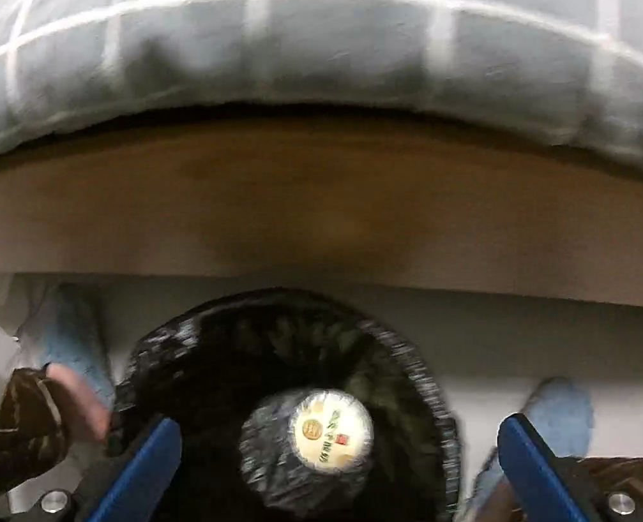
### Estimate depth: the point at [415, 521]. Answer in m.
0.253

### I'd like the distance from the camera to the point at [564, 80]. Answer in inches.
3.6

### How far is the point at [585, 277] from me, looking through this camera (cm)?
24.2

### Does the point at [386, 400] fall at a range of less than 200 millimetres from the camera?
no

